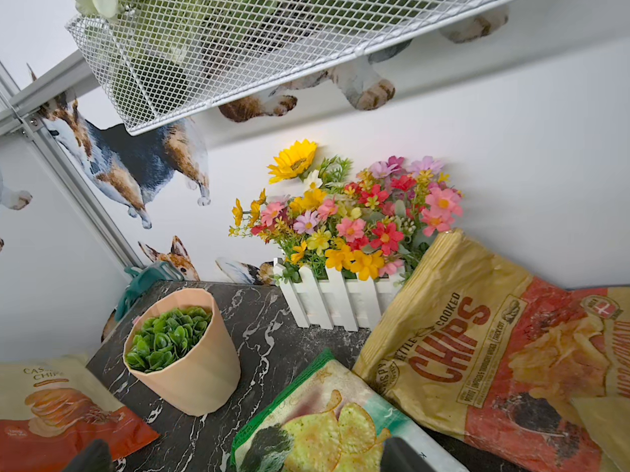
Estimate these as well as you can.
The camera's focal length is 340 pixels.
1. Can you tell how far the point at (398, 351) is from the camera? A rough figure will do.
40 centimeters
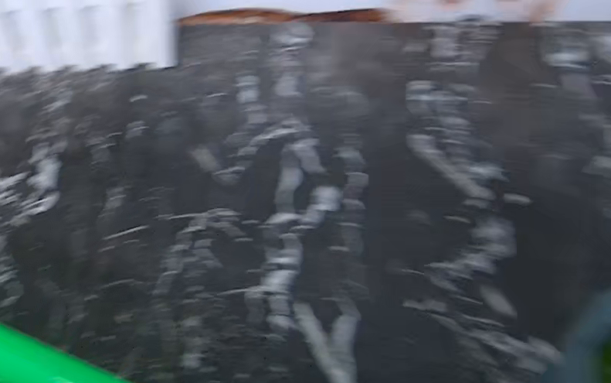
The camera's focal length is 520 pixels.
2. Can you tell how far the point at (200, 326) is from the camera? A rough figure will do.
34 centimeters
